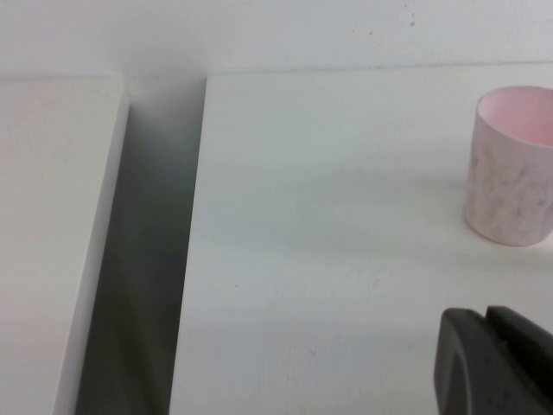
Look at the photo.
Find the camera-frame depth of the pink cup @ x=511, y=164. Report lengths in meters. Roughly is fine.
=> ~0.31 meters
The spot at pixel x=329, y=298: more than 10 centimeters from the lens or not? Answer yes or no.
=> Yes
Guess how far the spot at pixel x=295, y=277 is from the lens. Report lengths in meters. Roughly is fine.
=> ~0.33 meters
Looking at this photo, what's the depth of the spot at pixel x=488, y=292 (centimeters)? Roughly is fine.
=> ~32 centimeters
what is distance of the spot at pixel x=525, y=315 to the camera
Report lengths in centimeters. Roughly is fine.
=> ~31 centimeters
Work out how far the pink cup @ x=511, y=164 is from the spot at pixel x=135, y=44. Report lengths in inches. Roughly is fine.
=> ~16 inches
